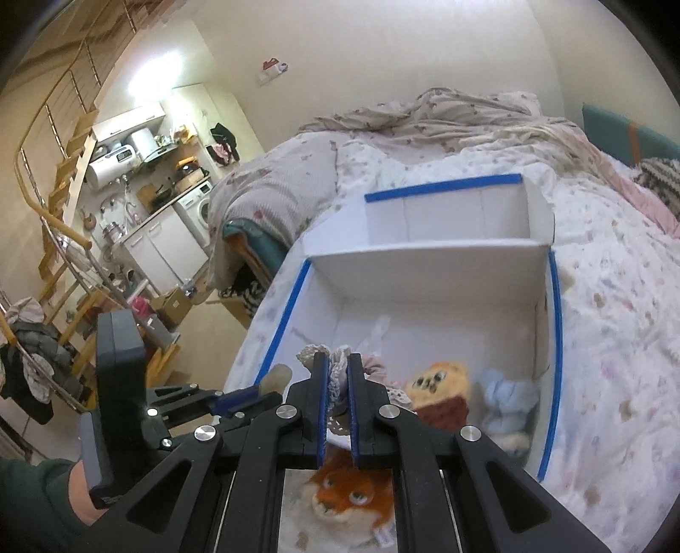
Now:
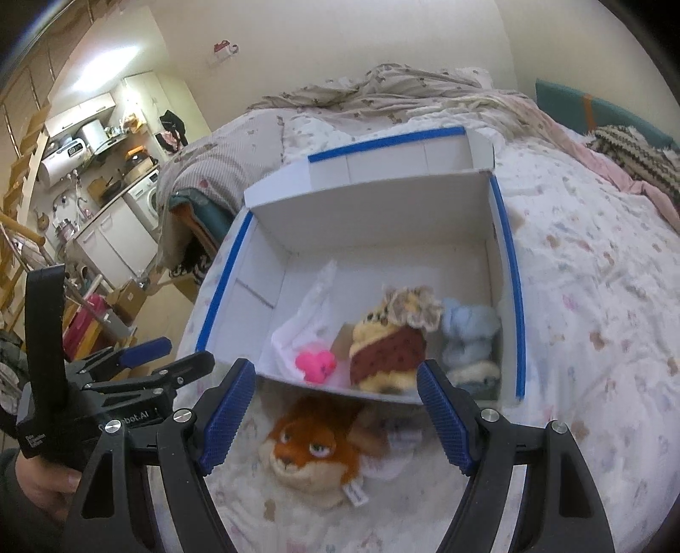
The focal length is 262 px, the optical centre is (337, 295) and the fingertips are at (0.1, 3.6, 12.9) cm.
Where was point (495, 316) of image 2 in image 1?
[535, 391]
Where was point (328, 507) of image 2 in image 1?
[356, 544]
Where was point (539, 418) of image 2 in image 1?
[558, 482]
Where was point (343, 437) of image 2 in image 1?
[381, 488]
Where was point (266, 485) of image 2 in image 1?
[303, 519]
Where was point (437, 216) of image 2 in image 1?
[492, 282]
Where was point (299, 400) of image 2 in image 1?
[345, 451]
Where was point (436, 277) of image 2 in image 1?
[484, 342]
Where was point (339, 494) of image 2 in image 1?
[369, 535]
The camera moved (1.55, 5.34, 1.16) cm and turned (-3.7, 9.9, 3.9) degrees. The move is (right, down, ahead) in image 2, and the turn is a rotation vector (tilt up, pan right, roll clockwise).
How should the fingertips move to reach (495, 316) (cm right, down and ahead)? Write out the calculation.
In image 1: (535, 391)
Lens distortion: too large to triangulate
Depth by eye ≈ 23.2 cm
Right of the camera ≈ 16.1 cm
Down from the camera ≈ 2.2 cm
Offset = (right, down, depth) − fingertips = (16.1, 2.2, 23.2) − (0.1, 3.6, 12.9) = (16.0, -1.4, 10.3) cm
Between the fingers? no
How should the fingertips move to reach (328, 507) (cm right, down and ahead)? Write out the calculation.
In image 1: (356, 544)
Lens distortion: too large to triangulate
Depth by eye ≈ 21.2 cm
Right of the camera ≈ -1.0 cm
Down from the camera ≈ 22.8 cm
Offset = (right, down, depth) − fingertips = (-1.0, 22.8, 21.2) − (0.1, 3.6, 12.9) = (-1.1, 19.2, 8.3) cm
Between the fingers? no
